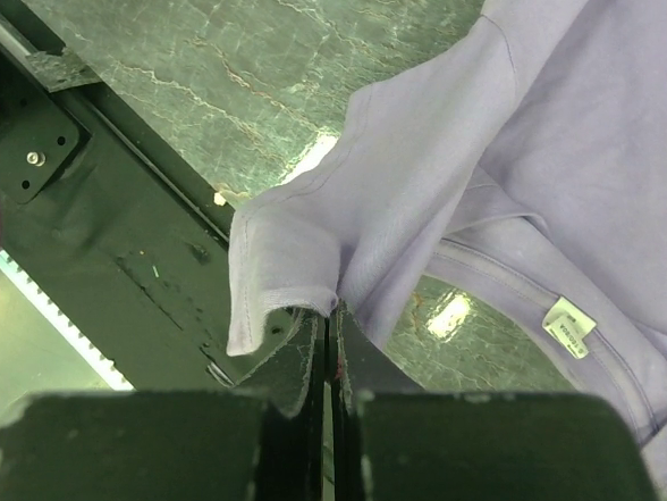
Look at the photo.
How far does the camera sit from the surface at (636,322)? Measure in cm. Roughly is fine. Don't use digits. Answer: twenty-six centimetres
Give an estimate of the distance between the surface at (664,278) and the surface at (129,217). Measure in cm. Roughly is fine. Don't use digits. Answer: thirty-four centimetres
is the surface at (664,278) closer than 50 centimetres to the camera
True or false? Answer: true
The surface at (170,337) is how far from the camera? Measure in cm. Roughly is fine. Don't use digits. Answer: thirty centimetres
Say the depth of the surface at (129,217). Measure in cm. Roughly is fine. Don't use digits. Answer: thirty centimetres
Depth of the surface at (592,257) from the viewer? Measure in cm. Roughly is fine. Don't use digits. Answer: twenty-six centimetres
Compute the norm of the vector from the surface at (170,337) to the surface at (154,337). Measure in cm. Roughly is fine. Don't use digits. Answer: one centimetre
